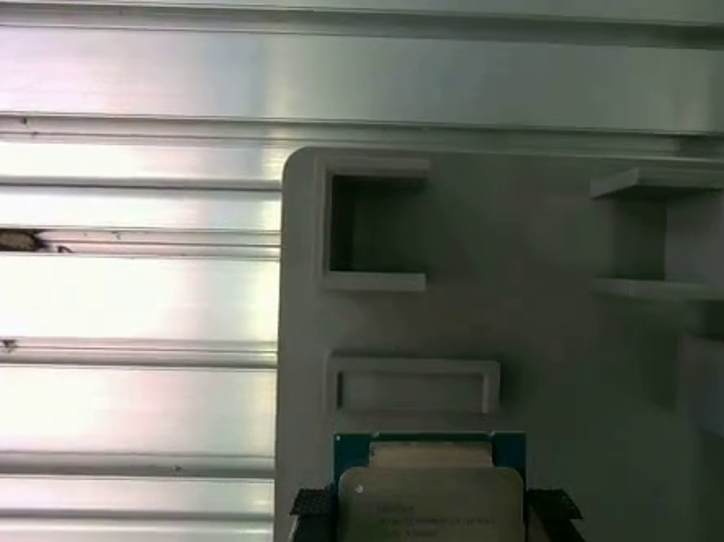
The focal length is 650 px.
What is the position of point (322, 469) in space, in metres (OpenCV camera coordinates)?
(-0.013, 0.069, 0.225)

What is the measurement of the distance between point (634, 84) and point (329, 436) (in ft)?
0.544

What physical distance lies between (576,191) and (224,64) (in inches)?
5.17

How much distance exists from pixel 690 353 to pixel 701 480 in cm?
4.7

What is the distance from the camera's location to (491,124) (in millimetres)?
229

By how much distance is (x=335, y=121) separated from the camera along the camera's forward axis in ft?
0.751

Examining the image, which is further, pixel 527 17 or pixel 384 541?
pixel 527 17

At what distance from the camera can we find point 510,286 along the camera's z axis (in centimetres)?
22.3

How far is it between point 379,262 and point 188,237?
6.9 centimetres

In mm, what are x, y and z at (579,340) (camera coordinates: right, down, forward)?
(76, 24, 224)

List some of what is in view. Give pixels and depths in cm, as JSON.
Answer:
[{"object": "tray", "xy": [556, 324], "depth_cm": 22.3}]

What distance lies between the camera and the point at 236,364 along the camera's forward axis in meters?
0.233

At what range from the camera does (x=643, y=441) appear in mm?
224

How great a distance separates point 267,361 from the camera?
23.2 centimetres

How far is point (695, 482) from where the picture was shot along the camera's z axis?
224 millimetres

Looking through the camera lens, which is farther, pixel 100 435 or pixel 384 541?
pixel 100 435

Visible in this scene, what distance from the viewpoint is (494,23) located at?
0.228 m
